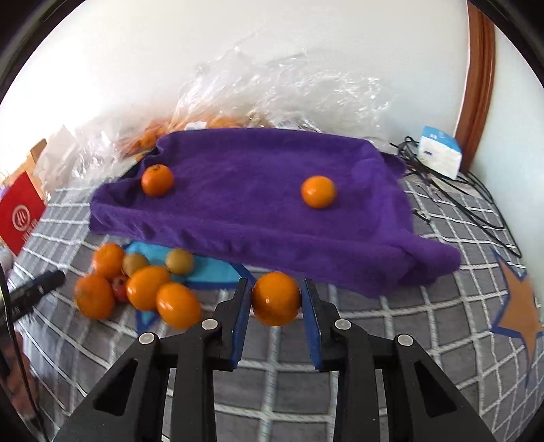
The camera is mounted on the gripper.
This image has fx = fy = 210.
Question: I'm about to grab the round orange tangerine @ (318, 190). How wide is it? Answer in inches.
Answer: About 1.4 in.

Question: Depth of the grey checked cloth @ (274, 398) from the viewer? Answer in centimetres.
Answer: Around 10.0 cm.

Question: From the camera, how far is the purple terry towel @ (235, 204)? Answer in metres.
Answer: I'd say 0.218 m.

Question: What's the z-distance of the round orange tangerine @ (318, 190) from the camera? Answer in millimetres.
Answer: Maybe 196 mm.

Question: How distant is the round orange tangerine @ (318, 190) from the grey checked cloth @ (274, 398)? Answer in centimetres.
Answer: It's about 17.7 cm.

